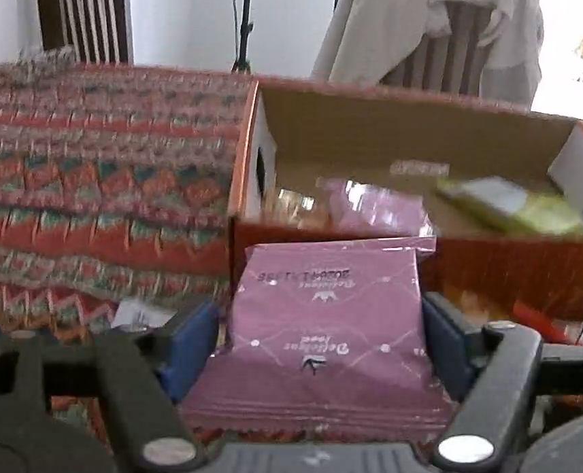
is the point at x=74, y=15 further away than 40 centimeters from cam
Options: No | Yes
Yes
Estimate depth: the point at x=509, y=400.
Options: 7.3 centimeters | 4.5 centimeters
7.3 centimeters
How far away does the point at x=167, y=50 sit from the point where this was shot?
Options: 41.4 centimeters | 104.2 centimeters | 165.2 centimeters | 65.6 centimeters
165.2 centimeters
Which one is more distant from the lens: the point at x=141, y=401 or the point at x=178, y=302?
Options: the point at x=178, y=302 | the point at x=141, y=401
the point at x=178, y=302
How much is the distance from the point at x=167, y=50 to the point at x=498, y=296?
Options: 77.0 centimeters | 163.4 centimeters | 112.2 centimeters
163.4 centimeters
